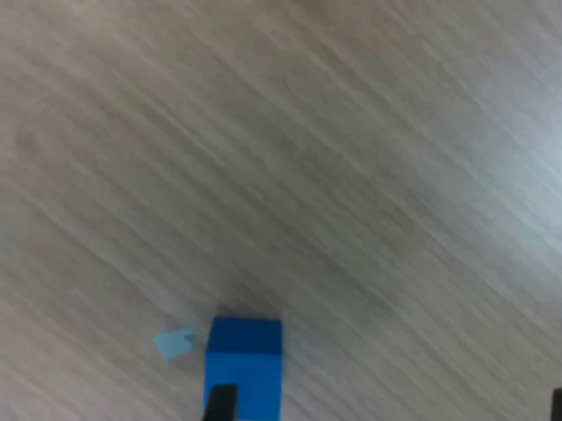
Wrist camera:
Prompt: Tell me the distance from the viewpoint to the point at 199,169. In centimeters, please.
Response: Approximately 18.4cm

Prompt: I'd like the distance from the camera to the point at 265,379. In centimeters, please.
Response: Approximately 17.7cm

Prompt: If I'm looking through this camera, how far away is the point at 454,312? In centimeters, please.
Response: Approximately 19.9cm

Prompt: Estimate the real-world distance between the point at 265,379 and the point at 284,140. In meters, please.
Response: Approximately 0.080m

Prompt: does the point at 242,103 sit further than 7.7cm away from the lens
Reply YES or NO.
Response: YES

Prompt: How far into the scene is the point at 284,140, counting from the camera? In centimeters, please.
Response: Approximately 18.1cm

